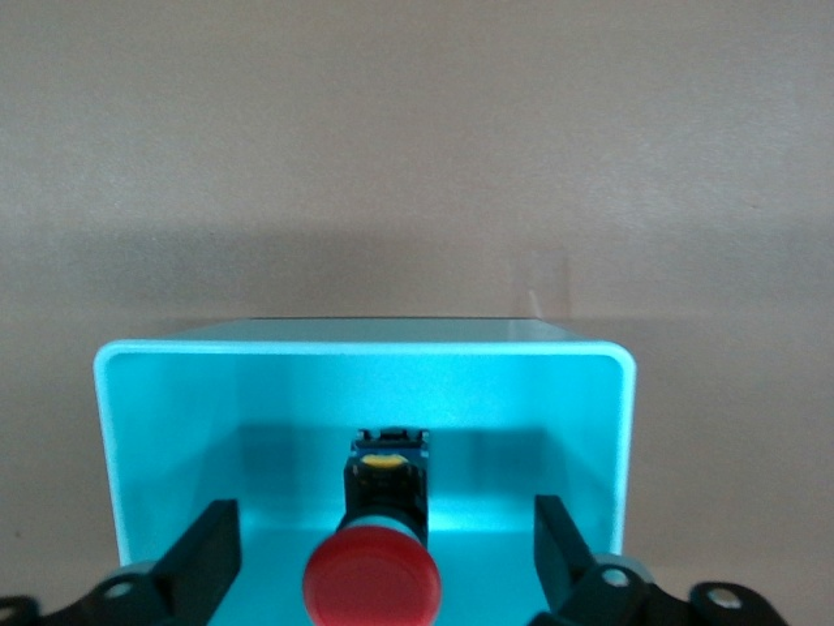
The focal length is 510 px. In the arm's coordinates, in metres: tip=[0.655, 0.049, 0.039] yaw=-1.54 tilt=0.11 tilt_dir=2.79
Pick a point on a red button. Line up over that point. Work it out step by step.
Red button: at (374, 579)
Spot straight below the gripper: (389, 509)
Offset right in the picture ≈ -0.002 m
Offset up in the picture ≈ -0.008 m
Picture right, in the arm's axes = (cos(yaw), sin(yaw)) = (cos(-1.54), sin(-1.54)) = (0.031, -1.000)
Picture up, in the arm's axes = (-sin(yaw), cos(yaw)) = (1.000, 0.031)
Move = offset right × picture right + offset up × picture up = -0.002 × (0.031, -1.000) + (-0.008) × (1.000, 0.031) = (-0.008, 0.002) m
Target = tip + move = (0.655, 0.049) + (-0.008, 0.002) = (0.647, 0.051) m
Distance to move = √((-0.008)² + 0.002²) = 0.008 m
Lined up before moving (within 0.02 m)? 0.008 < 0.02, so yes
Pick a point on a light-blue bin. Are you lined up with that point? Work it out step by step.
Light-blue bin: at (132, 432)
Spot straight below the gripper: (389, 509)
Offset right in the picture ≈ -0.074 m
Offset up in the picture ≈ 0.032 m
Picture right, in the arm's axes = (cos(yaw), sin(yaw)) = (cos(-1.54), sin(-1.54)) = (0.031, -1.000)
Picture up, in the arm's axes = (-sin(yaw), cos(yaw)) = (1.000, 0.031)
Move = offset right × picture right + offset up × picture up = -0.074 × (0.031, -1.000) + 0.032 × (1.000, 0.031) = (0.030, 0.075) m
Target = tip + move = (0.655, 0.049) + (0.030, 0.075) = (0.685, 0.124) m
Distance to move = √(0.030² + 0.075²) = 0.081 m
Lined up (within 0.02 m)? 0.081 ≥ 0.02, so no
